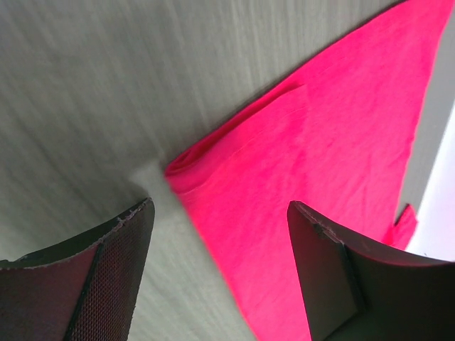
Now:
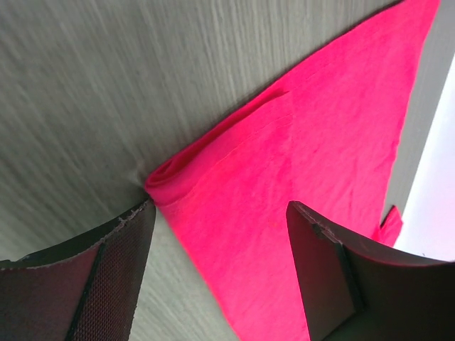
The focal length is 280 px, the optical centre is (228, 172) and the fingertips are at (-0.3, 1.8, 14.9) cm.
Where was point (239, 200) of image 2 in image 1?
[254, 191]
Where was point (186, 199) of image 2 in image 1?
[203, 188]
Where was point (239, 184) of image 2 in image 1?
[255, 175]
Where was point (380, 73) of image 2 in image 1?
[395, 67]
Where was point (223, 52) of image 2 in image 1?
[241, 45]
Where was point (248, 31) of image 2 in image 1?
[265, 25]
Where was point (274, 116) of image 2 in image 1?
[289, 108]
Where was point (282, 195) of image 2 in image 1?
[296, 188]
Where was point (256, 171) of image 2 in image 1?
[271, 163]
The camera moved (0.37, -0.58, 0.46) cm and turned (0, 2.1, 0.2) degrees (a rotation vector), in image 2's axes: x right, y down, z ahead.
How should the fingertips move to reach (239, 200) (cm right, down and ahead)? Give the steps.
In image 1: (254, 191)
Lens distortion: small
Corrected for the turn = (254, 191) rotated by (0, -2.1, -0.2) degrees = (244, 191)
Shift in y = 191 − 200 = -9 px, too small to triangulate
Depth ≈ 19.9 cm
Right of the camera = (x − centre x) × depth ÷ focal length = (239 − 228) × 19.9 ÷ 280 = 0.8 cm
Down from the camera = (y − centre y) × depth ÷ focal length = (200 − 172) × 19.9 ÷ 280 = 2.0 cm
Offset = (right, down, depth) − fingertips = (0.8, 2.0, 19.9) − (-0.3, 1.8, 14.9) = (1.1, 0.2, 5.0) cm
Would the fingertips close on that exact spot? no
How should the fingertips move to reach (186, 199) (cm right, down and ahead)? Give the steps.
In image 1: (203, 188)
Lens distortion: small
Corrected for the turn = (203, 188) rotated by (0, -2.1, -0.2) degrees = (193, 188)
Shift in y = 188 − 199 = -11 px
Pixels from centre = 188 − 172 = 16 px
Depth = (focal length × move down − pixels from centre × move ahead) ÷ shift = (280 × (-0.58) − 16 × 0.46) ÷ (-11) = (-162.4 − 7.36) ÷ (-11) = -169.76 ÷ (-11) = 15.4 cm
Right of the camera = (x − centre x) × depth ÷ focal length = (186 − 228) × 15.4 ÷ 280 = -2.3 cm
Down from the camera = (y − centre y) × depth ÷ focal length = (199 − 172) × 15.4 ÷ 280 = 1.5 cm
Offset = (right, down, depth) − fingertips = (-2.3, 1.5, 15.4) − (-0.3, 1.8, 14.9) = (-2.0, -0.3, 0.5) cm
Would the fingertips close on that exact spot? maybe
